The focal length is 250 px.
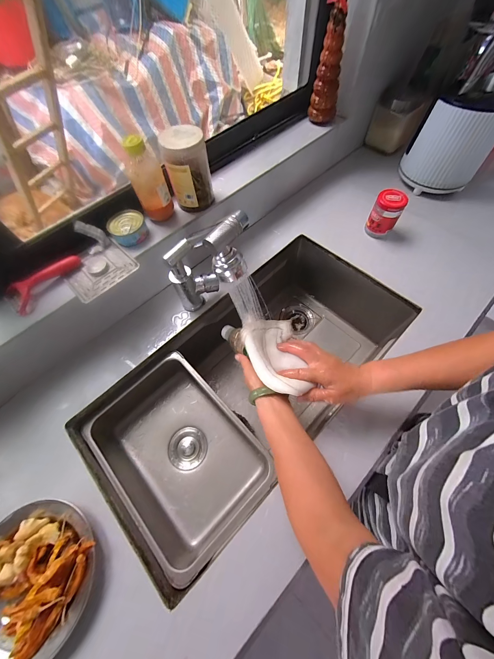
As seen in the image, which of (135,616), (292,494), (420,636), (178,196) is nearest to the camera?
(420,636)

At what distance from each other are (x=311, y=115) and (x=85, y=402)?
1.017 m

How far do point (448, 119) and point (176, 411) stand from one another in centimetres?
94.0

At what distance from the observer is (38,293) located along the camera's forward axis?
0.464 meters

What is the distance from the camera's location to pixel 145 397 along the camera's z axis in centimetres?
59.5

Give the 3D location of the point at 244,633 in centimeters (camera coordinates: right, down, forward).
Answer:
(-0.3, 41.5, 34.1)

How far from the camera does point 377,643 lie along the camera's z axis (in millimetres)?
164

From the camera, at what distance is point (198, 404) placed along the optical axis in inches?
23.88

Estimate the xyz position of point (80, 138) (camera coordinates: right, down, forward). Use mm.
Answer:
(-1251, -1437, 1878)

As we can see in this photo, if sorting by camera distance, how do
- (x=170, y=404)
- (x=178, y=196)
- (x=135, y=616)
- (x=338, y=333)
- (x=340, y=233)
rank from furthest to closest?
(x=338, y=333) > (x=340, y=233) > (x=170, y=404) > (x=178, y=196) > (x=135, y=616)

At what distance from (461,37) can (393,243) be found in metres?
0.768

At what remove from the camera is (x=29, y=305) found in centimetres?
45.3

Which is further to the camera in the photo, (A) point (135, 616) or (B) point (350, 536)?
(A) point (135, 616)

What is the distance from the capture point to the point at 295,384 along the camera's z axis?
389mm

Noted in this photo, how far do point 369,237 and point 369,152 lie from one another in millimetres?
376

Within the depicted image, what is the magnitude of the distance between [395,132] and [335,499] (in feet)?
3.265

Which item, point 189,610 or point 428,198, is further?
point 428,198

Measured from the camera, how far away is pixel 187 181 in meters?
0.492

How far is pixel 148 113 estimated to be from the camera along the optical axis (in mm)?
2014

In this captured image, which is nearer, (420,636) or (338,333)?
(420,636)

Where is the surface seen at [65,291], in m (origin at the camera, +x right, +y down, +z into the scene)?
(-0.339, -0.071, 0.466)

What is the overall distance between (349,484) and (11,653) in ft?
1.699

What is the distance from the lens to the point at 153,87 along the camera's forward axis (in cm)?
195.3
